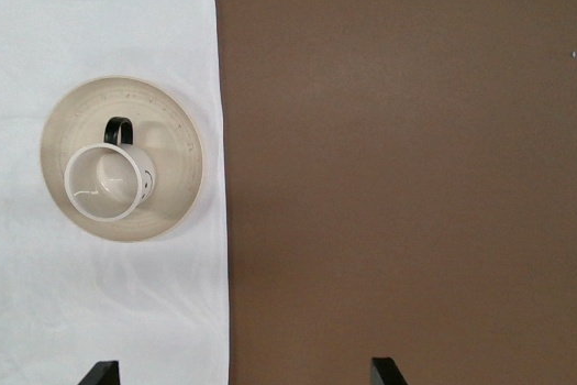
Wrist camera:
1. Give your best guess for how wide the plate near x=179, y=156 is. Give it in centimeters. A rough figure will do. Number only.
22
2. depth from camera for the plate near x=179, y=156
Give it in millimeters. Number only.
590
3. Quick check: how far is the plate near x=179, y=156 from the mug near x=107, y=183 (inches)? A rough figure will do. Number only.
4
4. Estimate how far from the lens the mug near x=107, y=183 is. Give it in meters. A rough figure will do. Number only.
0.60
